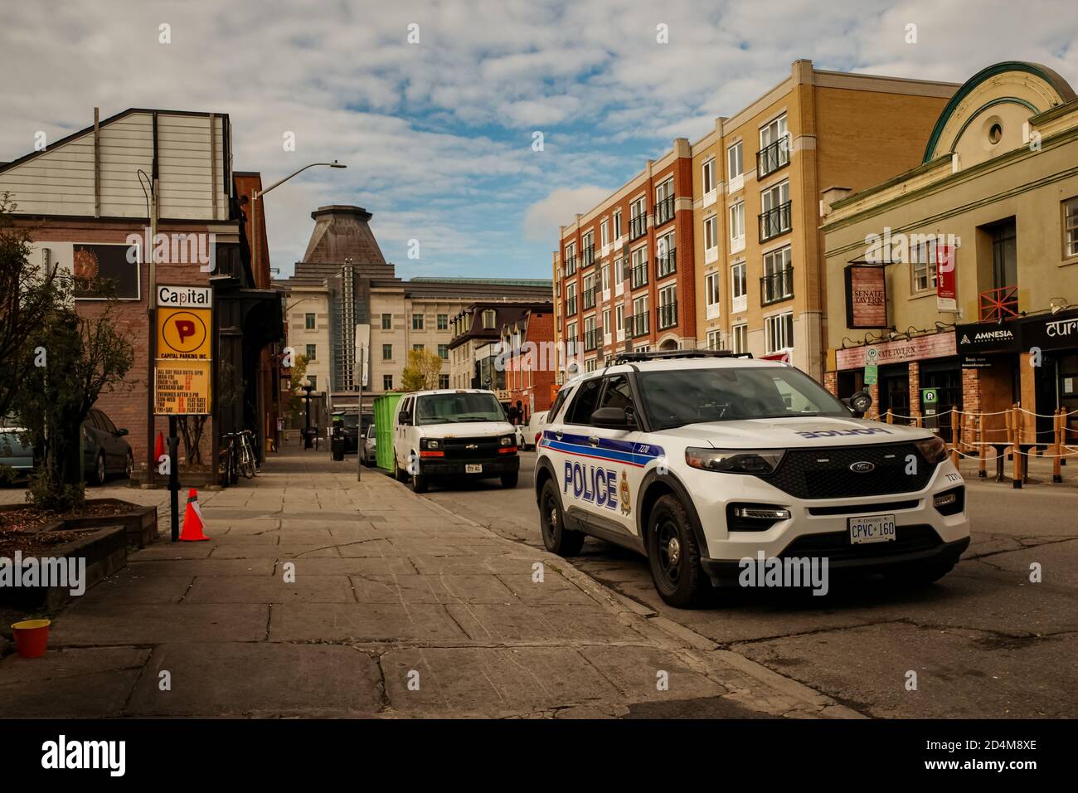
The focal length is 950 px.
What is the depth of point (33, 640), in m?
4.992
